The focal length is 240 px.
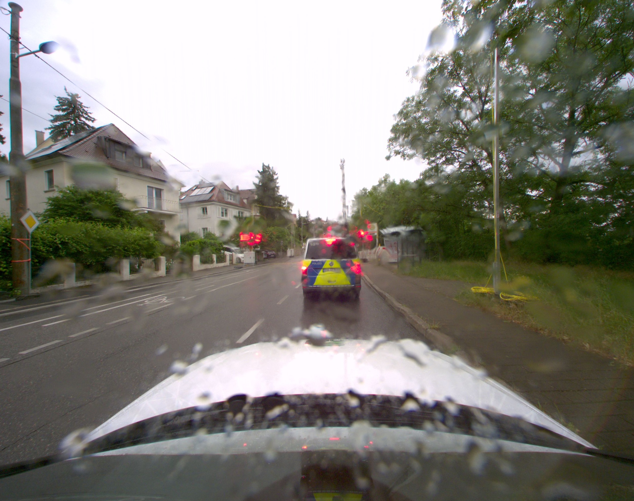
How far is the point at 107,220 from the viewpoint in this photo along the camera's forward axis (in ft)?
46.5

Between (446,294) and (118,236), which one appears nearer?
(446,294)

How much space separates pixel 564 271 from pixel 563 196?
5.82 metres

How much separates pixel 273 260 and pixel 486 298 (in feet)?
97.5

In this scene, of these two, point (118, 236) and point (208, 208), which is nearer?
point (118, 236)

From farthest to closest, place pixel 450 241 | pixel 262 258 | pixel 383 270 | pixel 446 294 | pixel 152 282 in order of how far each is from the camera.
1. pixel 262 258
2. pixel 450 241
3. pixel 383 270
4. pixel 152 282
5. pixel 446 294

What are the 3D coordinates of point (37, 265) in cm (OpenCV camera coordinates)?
(-1032, 60, 862)

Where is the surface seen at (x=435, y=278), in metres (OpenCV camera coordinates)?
(5.12, 1.28, 10.62)

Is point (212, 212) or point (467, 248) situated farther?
point (212, 212)

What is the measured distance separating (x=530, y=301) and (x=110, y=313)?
9.06 metres

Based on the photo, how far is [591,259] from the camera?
35.1 feet

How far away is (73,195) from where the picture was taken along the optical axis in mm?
13561

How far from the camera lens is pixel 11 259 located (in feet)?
25.4

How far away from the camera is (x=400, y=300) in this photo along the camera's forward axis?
6.43 meters

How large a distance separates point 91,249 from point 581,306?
51.4ft

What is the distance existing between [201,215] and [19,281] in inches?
1151

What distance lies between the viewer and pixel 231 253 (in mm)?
27107

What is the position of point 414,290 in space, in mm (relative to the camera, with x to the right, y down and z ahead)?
(3104, 1360, 7912)

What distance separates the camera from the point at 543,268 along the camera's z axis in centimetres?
1035

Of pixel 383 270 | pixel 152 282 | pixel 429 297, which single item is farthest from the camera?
pixel 383 270

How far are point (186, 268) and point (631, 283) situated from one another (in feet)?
73.4

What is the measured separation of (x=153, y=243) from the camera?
13.4 metres

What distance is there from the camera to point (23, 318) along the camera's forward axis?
555cm
